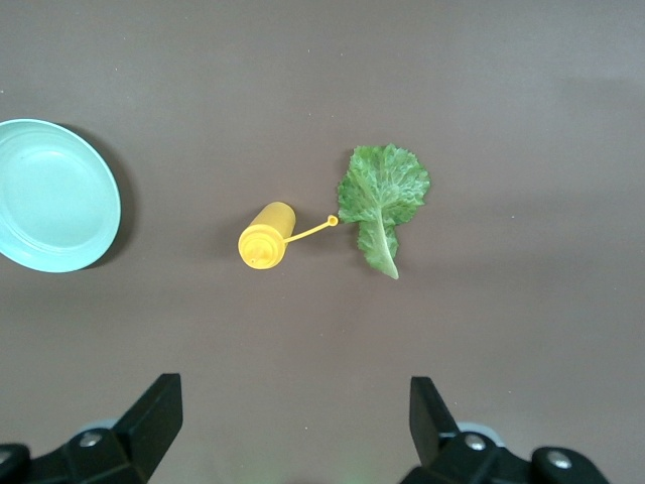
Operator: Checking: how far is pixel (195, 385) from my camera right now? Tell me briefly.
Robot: It's about 600 millimetres away.
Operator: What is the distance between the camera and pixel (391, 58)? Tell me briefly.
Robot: Approximately 473 millimetres.
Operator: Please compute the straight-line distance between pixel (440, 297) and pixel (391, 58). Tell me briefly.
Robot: The distance is about 326 millimetres.
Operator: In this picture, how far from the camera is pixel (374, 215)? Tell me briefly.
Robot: Roughly 501 millimetres from the viewpoint.
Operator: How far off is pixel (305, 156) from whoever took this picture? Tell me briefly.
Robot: I'd say 505 millimetres.
